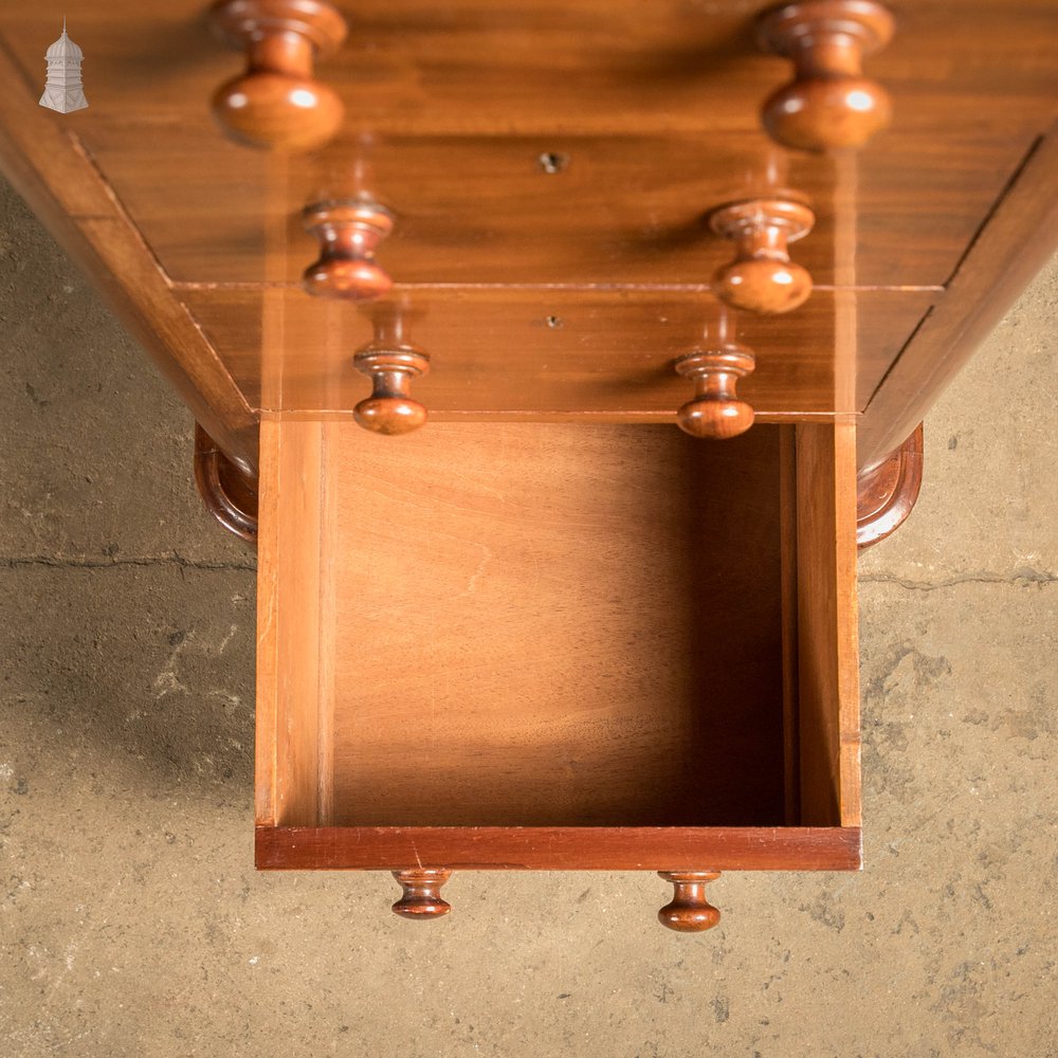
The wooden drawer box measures 0.46 m across.
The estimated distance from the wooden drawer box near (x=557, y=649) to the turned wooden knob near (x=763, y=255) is 0.65 m.
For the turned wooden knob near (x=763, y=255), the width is 0.06 m.
